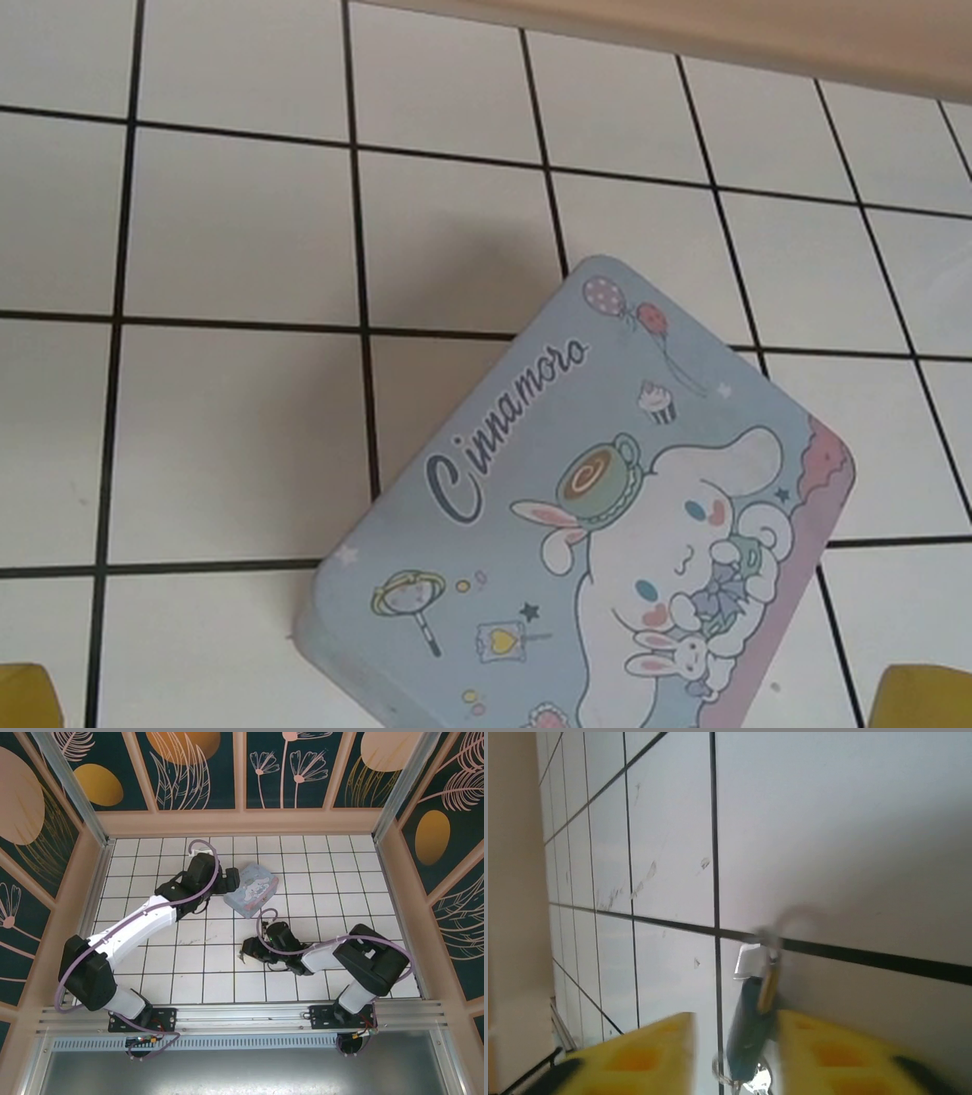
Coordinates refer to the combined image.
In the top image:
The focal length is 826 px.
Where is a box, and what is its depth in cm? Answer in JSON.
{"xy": [583, 566], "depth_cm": 25.4}
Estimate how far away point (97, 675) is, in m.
0.273
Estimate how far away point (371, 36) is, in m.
0.426
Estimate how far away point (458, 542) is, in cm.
24.6
